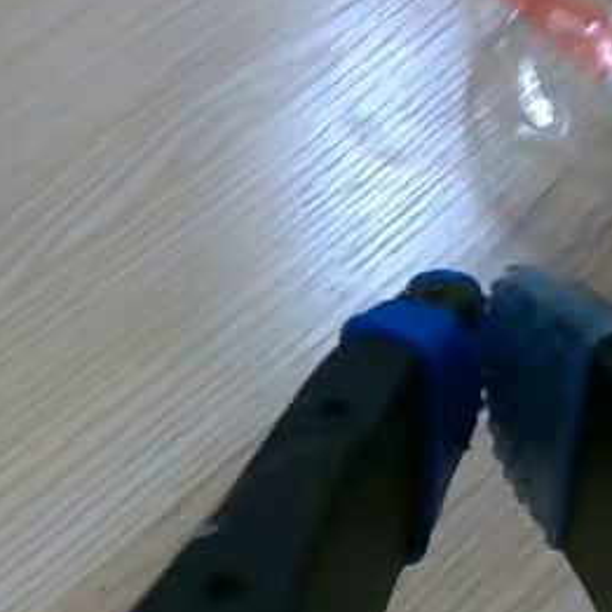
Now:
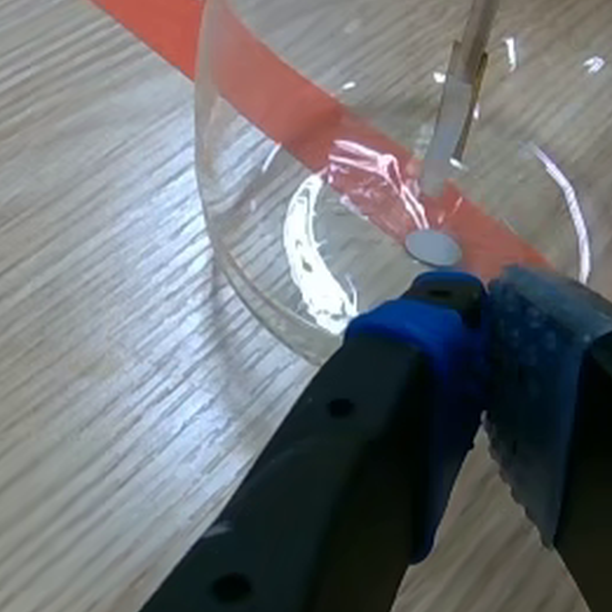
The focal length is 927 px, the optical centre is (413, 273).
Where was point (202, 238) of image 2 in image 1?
[463, 75]
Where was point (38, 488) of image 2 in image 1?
[365, 232]
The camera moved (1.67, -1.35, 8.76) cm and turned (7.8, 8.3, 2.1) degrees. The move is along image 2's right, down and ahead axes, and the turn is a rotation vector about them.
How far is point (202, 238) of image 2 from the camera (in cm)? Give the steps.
Match in image 1: (463, 75)
Lens distortion: small
Corrected for the turn = (463, 75) rotated by (-7.8, -8.3, -2.1) degrees = (324, 205)
Shift in x = 324 - 202 = 122 px
Pixels from centre = 324 - 413 = -89 px
Depth = (focal length * move right - pixels from centre * move ahead) / shift = (927 * 1.67 - (-89) * 8.76) / 122 = (1548.09 - (-779.64)) / 122 = 2327.73 / 122 = 19.1 cm
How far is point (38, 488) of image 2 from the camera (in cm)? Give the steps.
Match in image 1: (365, 232)
Lens distortion: small
Corrected for the turn = (365, 232) rotated by (-7.8, -8.3, -2.1) degrees = (229, 363)
Shift in x = 229 - 38 = 191 px
Pixels from centre = 229 - 413 = -184 px
Depth = (focal length * move right - pixels from centre * move ahead) / shift = (927 * 1.67 - (-184) * 8.76) / 191 = (1548.09 - (-1611.84)) / 191 = 3159.93 / 191 = 16.5 cm
